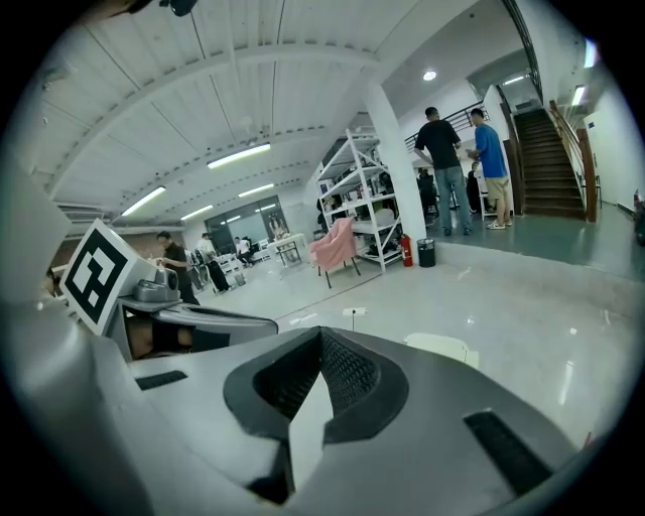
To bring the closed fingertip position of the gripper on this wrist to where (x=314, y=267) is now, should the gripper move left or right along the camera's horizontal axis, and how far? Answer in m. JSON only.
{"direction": "left", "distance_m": 0.179}

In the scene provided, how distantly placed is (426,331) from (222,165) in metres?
4.334

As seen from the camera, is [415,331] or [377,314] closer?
[415,331]

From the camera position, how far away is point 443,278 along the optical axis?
138.0cm

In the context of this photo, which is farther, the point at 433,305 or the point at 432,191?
the point at 432,191

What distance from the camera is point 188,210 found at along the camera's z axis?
3.837 metres

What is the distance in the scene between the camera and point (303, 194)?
16.860 feet

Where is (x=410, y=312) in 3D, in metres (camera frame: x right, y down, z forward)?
(0.728, 0.484, 1.140)

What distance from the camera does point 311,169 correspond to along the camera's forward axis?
15.290ft

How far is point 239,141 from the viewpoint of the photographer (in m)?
2.177

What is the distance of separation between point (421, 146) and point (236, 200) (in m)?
5.168

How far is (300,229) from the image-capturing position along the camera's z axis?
5255mm

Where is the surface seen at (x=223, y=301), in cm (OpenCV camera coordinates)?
(-198.3, 91.6, 262.3)

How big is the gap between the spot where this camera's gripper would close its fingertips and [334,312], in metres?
1.477

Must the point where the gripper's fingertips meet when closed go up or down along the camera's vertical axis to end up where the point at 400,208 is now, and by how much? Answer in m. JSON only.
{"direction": "up", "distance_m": 0.686}

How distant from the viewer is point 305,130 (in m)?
2.582

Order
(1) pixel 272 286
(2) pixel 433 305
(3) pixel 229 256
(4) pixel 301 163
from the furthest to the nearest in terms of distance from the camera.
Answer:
(4) pixel 301 163, (3) pixel 229 256, (1) pixel 272 286, (2) pixel 433 305

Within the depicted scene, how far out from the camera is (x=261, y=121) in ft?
6.224

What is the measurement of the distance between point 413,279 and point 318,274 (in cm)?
150.4

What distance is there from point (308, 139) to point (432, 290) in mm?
3401

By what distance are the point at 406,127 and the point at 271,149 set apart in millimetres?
6970

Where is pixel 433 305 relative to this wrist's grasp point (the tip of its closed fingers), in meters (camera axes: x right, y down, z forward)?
(0.943, 0.378, 0.997)

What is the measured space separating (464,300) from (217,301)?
385.4 centimetres

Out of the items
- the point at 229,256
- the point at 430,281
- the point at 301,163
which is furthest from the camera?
the point at 301,163

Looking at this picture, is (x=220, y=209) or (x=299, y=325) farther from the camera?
(x=220, y=209)

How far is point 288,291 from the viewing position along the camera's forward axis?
232.3 centimetres

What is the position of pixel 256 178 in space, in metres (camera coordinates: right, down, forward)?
(-2.076, -2.356, 4.191)
